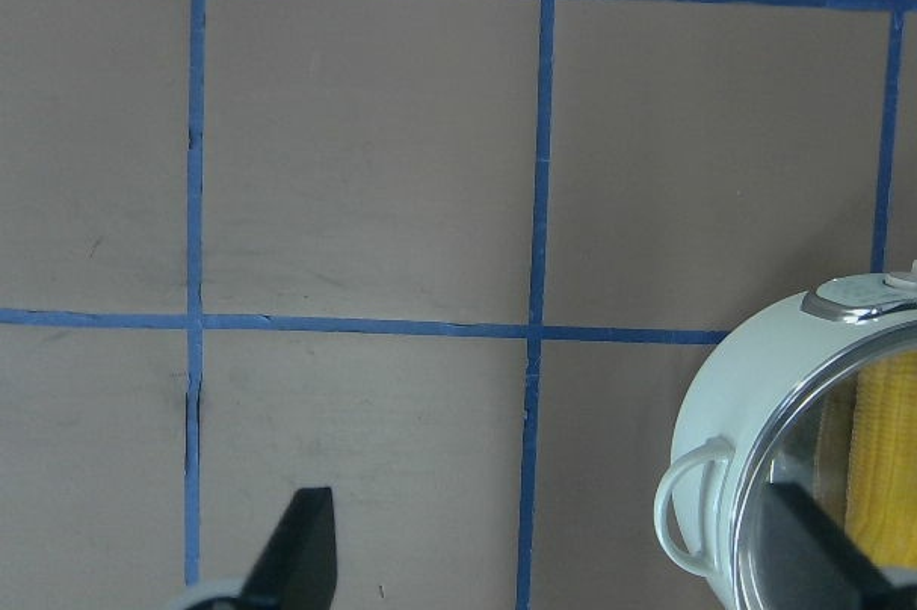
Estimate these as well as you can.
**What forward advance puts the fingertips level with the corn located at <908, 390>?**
9.4 in

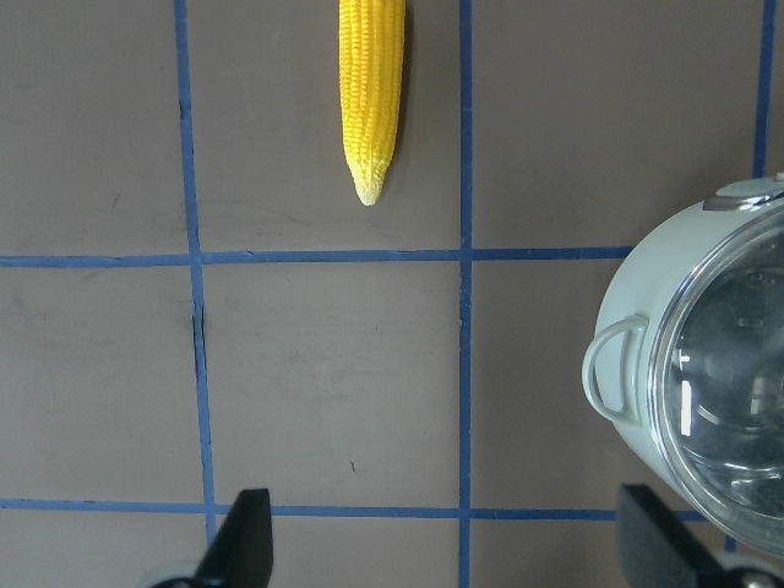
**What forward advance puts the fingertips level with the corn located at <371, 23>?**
11.8 in

